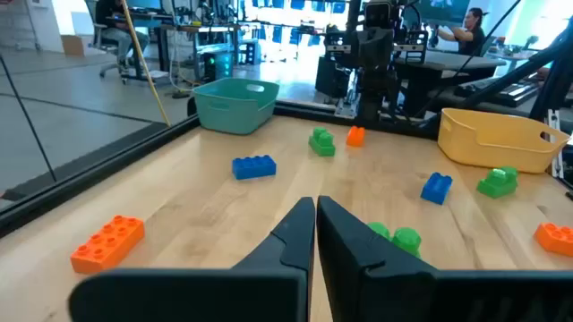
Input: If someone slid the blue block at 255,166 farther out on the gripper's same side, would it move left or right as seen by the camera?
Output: Left
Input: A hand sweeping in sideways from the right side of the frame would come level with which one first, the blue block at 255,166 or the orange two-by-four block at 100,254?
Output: The blue block
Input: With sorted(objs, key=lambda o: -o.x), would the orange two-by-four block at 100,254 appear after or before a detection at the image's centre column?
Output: After
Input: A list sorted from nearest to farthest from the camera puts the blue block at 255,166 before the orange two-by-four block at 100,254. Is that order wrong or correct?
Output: Wrong
